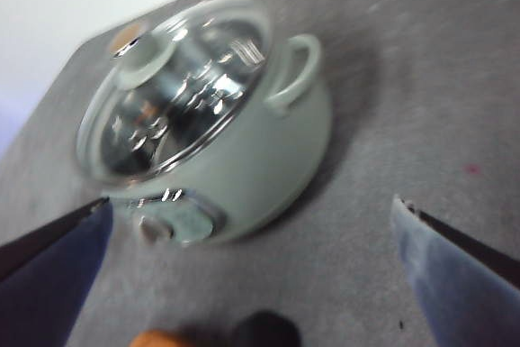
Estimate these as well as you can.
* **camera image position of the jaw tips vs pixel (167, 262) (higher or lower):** higher
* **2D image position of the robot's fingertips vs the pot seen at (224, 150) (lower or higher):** lower
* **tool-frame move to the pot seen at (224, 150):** left: 2.7 centimeters, then down: 5.5 centimeters, then forward: 16.8 centimeters
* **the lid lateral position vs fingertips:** left: 9.6 centimeters
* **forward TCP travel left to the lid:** 36.0 centimeters
